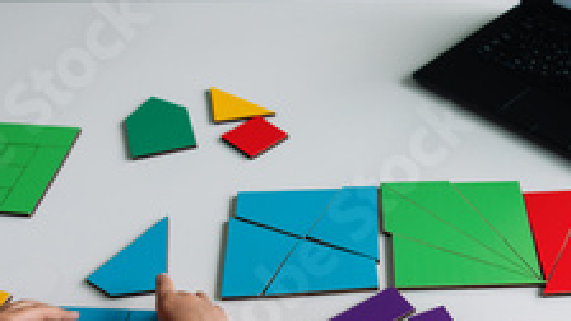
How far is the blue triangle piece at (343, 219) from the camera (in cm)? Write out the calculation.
Endpoints: (371, 186), (371, 259)
Real size ≈ 8.2 cm
Size in pixels = 259 − 186 = 73 px
Focal length ≈ 820 px
Depth = focal length × real size ÷ size in pixels = 820 × 8.2 ÷ 73 = 92.1 cm
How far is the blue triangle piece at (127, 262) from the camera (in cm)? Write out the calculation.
Endpoints: (85, 282), (168, 218)
Real size ≈ 11.2 cm
Size in pixels = √((168 − 85)² + (282 − 218)²) = 105 px
Depth = focal length × real size ÷ size in pixels = 820 × 11.2 ÷ 105 = 87.5 cm
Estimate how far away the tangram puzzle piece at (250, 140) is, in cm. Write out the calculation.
Endpoints: (221, 139), (288, 135)
Real size ≈ 8.3 cm
Size in pixels = √((288 − 221)² + (139 − 135)²) = 67 px
Depth = focal length × real size ÷ size in pixels = 820 × 8.3 ÷ 67 = 101.6 cm
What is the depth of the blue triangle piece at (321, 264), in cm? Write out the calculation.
Endpoints: (266, 288), (378, 282)
Real size ≈ 11.9 cm
Size in pixels = √((378 − 266)² + (288 − 282)²) = 112 px
Depth = focal length × real size ÷ size in pixels = 820 × 11.9 ÷ 112 = 87.1 cm
